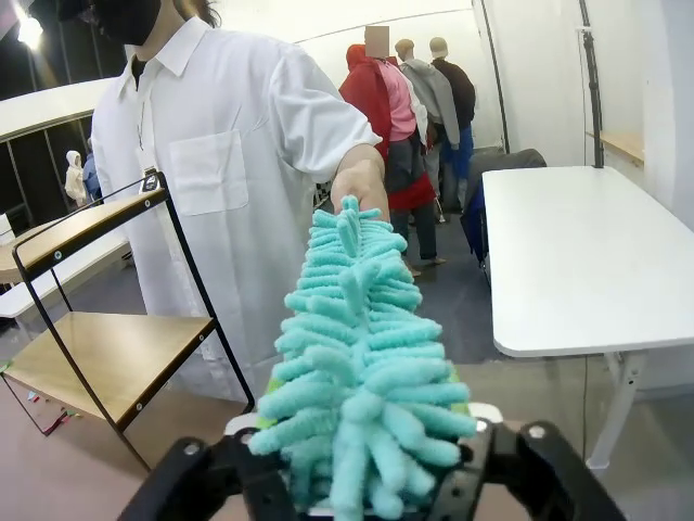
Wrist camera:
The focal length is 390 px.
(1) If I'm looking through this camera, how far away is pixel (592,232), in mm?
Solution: 836 mm
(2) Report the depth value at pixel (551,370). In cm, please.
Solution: 150.0 cm
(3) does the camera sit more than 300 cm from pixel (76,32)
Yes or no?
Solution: yes
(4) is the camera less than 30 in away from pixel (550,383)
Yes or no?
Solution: no
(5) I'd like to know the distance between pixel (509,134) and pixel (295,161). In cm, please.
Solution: 300.2 cm
